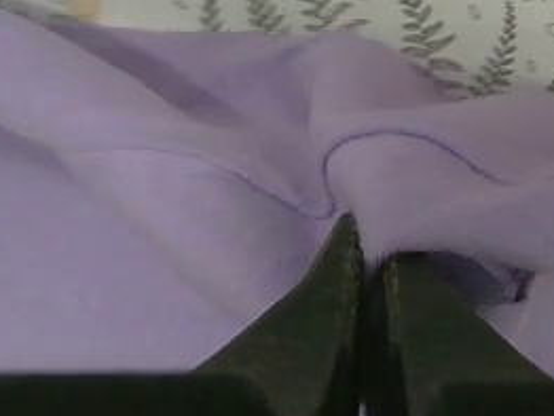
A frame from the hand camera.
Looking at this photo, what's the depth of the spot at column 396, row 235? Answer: 13.1 centimeters.
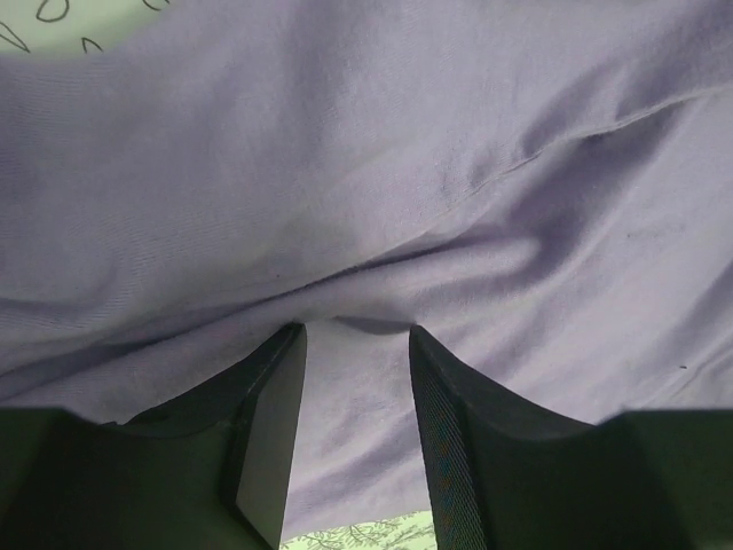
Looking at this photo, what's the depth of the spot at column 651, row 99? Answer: 13.9 centimeters.
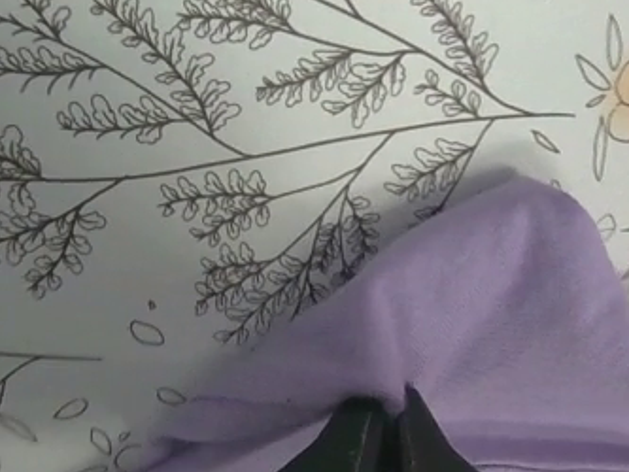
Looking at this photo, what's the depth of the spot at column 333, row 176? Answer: 13.7 centimeters.
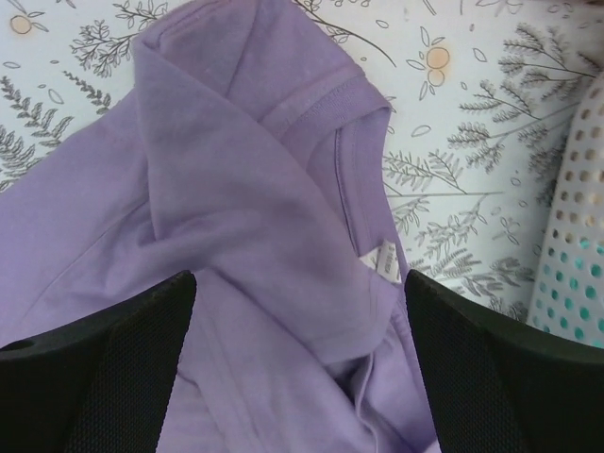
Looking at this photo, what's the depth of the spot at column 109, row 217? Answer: 19.7 centimeters.
